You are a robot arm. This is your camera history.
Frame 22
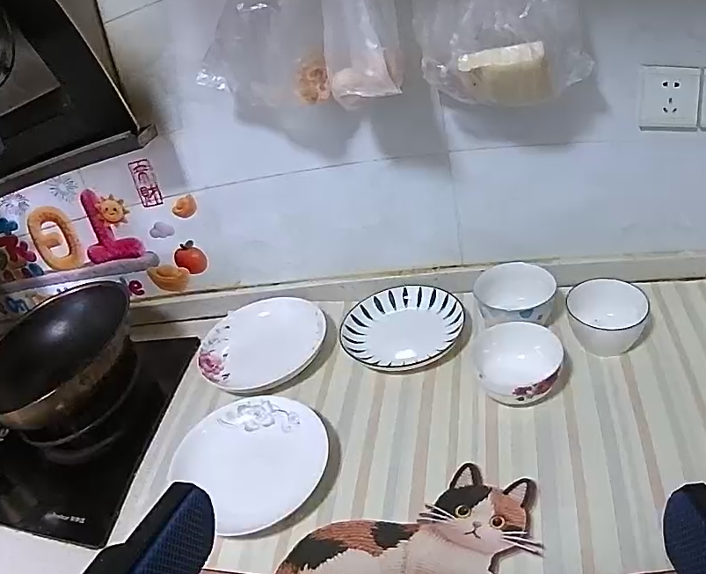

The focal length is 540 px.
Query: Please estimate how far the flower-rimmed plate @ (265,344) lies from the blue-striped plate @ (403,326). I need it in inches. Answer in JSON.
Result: {"answer_in": 8.6}
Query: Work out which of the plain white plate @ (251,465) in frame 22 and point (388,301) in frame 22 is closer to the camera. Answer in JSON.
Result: {"answer": "plain white plate @ (251,465) in frame 22"}
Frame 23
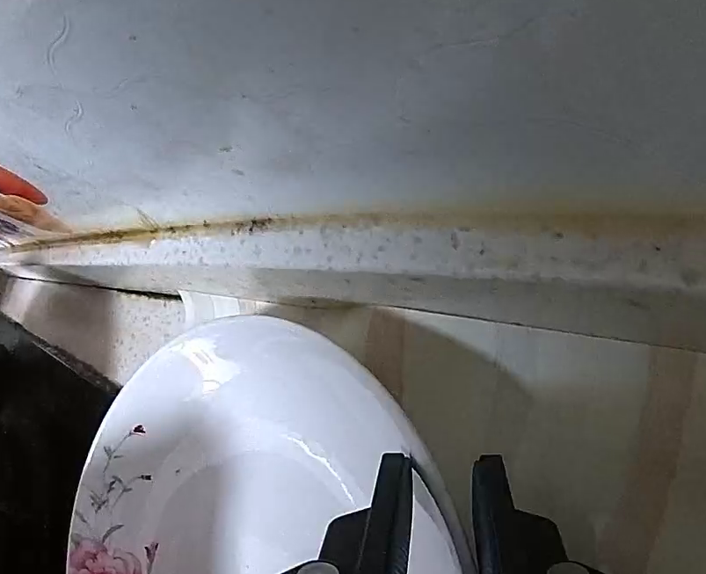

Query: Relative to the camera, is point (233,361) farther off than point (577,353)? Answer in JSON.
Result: {"answer": true}
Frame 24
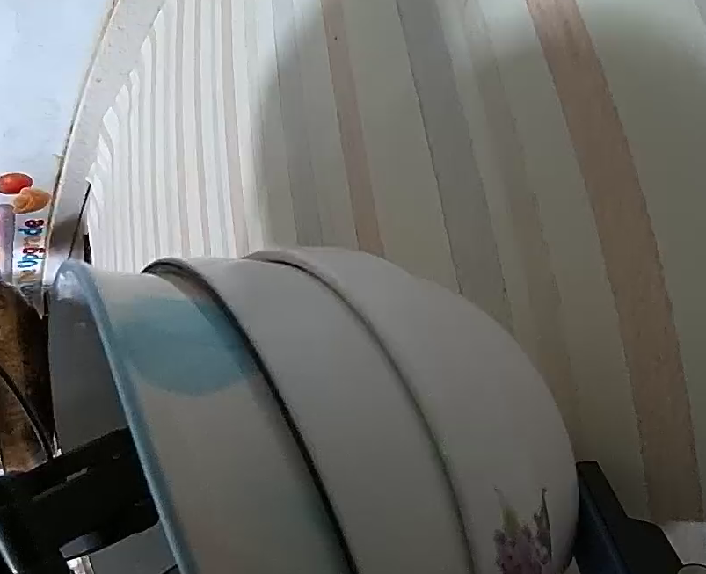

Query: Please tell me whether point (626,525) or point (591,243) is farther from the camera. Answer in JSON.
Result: {"answer": "point (591,243)"}
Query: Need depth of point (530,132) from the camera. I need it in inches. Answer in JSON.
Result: {"answer_in": 4.9}
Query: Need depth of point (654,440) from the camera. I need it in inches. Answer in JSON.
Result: {"answer_in": 3.9}
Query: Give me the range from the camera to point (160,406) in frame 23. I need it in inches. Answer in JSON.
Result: {"answer_in": 7.5}
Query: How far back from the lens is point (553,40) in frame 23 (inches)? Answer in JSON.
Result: {"answer_in": 2.1}
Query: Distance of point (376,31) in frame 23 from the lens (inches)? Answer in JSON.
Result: {"answer_in": 2.5}
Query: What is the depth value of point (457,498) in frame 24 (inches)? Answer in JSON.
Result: {"answer_in": 2.6}
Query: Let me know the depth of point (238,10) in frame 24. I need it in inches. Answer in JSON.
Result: {"answer_in": 10.4}
